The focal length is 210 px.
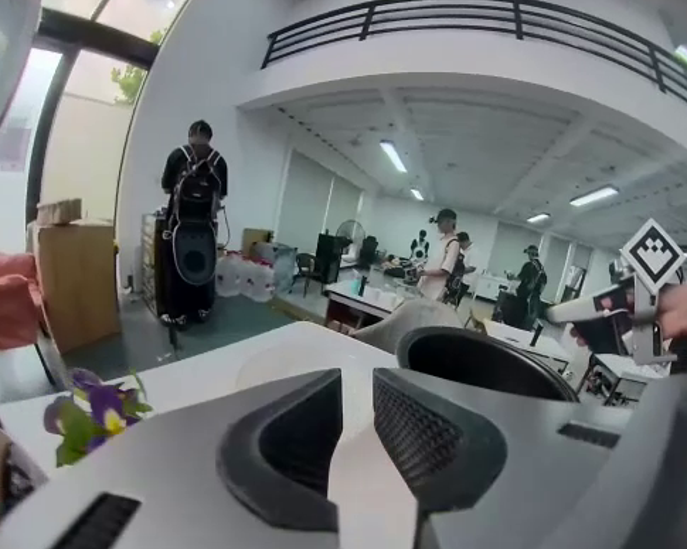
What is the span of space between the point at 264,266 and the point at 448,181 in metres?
4.230

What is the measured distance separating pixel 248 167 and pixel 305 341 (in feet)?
10.348

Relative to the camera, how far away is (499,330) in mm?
1525

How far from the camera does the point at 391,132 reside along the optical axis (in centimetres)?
283.0

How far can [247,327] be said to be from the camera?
1888 mm

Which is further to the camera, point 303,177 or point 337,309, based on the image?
point 303,177

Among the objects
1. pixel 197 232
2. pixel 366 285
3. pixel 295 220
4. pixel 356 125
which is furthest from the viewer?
pixel 295 220

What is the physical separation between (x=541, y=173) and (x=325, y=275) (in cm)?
431.7

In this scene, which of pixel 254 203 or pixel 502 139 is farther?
pixel 254 203

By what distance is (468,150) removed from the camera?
2.652 meters

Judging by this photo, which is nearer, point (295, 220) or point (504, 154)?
point (504, 154)

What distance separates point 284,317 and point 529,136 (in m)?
3.630

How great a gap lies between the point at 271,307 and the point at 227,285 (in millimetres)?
571

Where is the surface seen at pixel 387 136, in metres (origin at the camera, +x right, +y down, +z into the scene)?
(0.689, -2.224, 2.999)

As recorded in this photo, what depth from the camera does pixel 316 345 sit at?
490mm

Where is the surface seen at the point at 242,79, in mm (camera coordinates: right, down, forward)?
(-1408, -2612, 2112)

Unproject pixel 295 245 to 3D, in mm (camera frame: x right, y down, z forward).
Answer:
(-978, -584, 4251)

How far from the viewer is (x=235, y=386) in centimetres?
31.7

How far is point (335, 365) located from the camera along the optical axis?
1.425 feet

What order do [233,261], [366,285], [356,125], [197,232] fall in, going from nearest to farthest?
[197,232] → [366,285] → [233,261] → [356,125]

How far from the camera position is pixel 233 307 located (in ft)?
7.082

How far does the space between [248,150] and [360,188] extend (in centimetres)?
325.9

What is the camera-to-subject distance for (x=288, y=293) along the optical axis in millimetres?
3626
